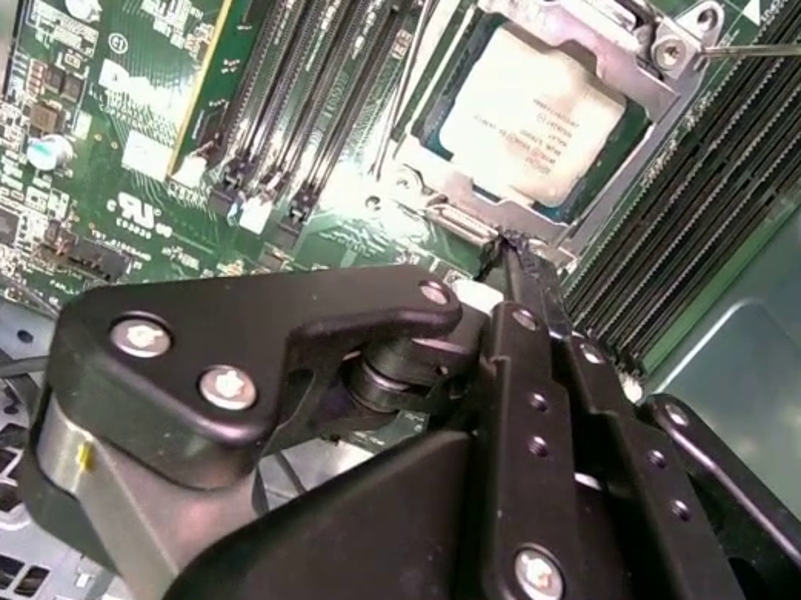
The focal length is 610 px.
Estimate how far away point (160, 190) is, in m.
0.192
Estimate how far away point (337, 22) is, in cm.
16.6
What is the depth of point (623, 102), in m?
0.172
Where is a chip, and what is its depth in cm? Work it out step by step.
Pixel: (532, 117)
Opposite edges: (486, 189), (569, 56)
Span in the image = sqrt((569 - 486)**2 + (189 - 56)**2) = 157 px
True span ~ 4.4 cm
Depth = focal length * true span / span in the image = 610 * 4.4 / 157 = 17.1 cm
